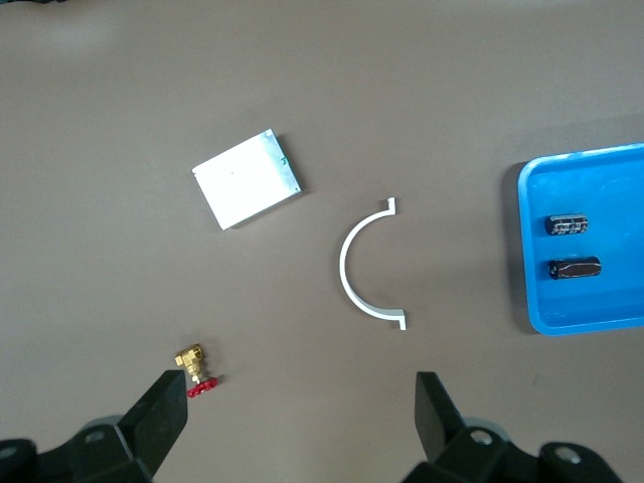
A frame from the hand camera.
### Hey, which is nearer the camera, the spot at pixel [371, 35] or the spot at pixel [478, 454]?
a: the spot at pixel [371, 35]
b: the spot at pixel [478, 454]
b

### What depth would a depth sensor at the camera report for the spot at pixel [593, 193]?
a: 106 cm
b: 58 cm
b

### depth from camera for the block at [568, 225]
a: 36 cm
b: 56 cm
b

### Need depth of the capacitor at [574, 267] from the camera.
a: 28 cm
b: 40 cm
c: 79 cm
d: 56 cm
d

### depth of the spot at pixel [462, 224]
a: 13 cm
b: 59 cm
c: 28 cm
b

### What depth would a depth sensor at the camera report for the spot at pixel [486, 198]?
a: 58 cm
b: 94 cm
a

